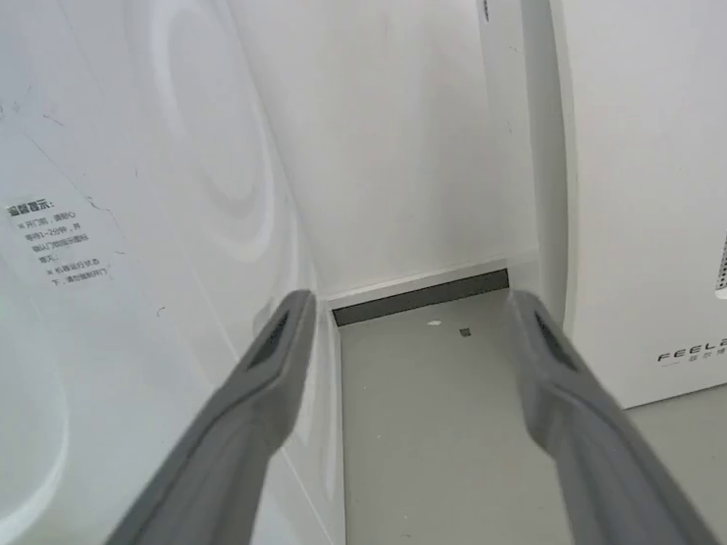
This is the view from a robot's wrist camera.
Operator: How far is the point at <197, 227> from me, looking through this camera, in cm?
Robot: about 35.8 centimetres
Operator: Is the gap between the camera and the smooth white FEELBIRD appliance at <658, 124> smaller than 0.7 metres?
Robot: yes
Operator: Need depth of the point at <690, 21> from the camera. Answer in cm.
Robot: about 35.2 centimetres
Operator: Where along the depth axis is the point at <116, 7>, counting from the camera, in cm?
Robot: about 30.7 centimetres
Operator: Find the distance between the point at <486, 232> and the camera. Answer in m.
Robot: about 0.853 metres
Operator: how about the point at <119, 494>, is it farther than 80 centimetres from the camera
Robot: no
